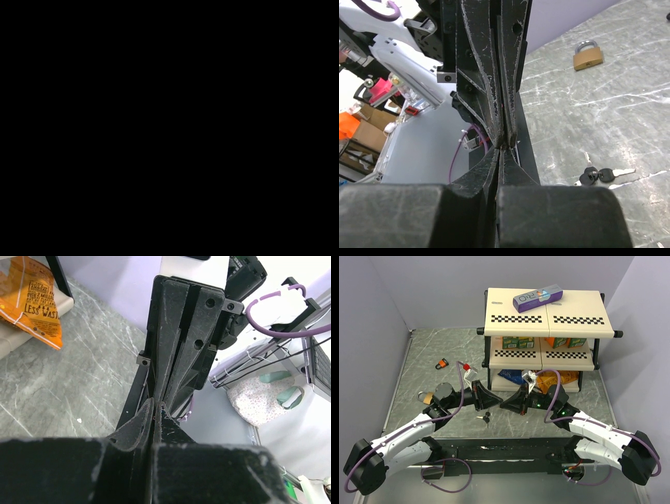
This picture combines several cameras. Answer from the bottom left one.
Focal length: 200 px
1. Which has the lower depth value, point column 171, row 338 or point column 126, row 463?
Point column 126, row 463.
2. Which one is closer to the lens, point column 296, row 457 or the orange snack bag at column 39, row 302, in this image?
The orange snack bag at column 39, row 302 is the nearer one.
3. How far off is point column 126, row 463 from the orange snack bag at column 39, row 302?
About 17.1in.
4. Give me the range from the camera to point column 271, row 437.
Depth: 42.8in.
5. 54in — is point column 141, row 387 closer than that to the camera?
Yes.
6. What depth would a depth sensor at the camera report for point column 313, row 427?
Around 40.4in.
